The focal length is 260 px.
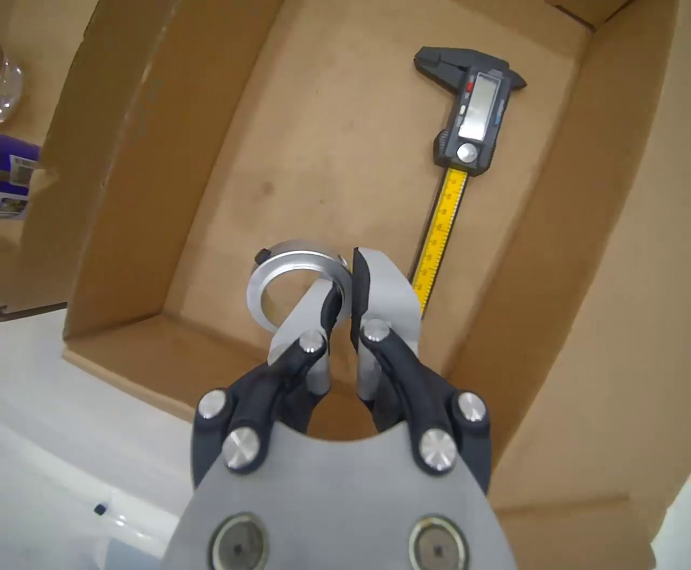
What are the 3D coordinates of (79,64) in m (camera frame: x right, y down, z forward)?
(-0.114, -0.089, 0.096)

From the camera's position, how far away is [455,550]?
0.042 meters

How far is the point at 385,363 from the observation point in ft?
0.258

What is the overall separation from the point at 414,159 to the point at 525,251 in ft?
0.289

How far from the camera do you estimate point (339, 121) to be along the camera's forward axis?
0.537 ft

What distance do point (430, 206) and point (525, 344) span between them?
0.314 feet

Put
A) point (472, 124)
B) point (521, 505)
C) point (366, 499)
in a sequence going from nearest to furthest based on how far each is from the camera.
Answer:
1. point (366, 499)
2. point (521, 505)
3. point (472, 124)

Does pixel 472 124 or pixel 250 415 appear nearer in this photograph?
pixel 250 415

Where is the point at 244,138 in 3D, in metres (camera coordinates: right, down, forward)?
(-0.065, -0.088, 0.165)

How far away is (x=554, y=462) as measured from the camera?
116 millimetres

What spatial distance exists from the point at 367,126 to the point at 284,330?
0.140 m

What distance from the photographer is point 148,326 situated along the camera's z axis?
0.158 meters

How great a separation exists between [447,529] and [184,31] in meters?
0.193

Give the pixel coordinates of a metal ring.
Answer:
[275, 270]

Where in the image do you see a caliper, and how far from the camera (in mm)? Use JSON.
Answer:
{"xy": [475, 119], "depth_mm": 149}

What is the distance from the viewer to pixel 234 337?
6.92 inches

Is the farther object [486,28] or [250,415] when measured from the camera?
[486,28]

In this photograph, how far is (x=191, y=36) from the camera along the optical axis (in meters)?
0.112

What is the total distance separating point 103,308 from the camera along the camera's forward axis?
0.129m
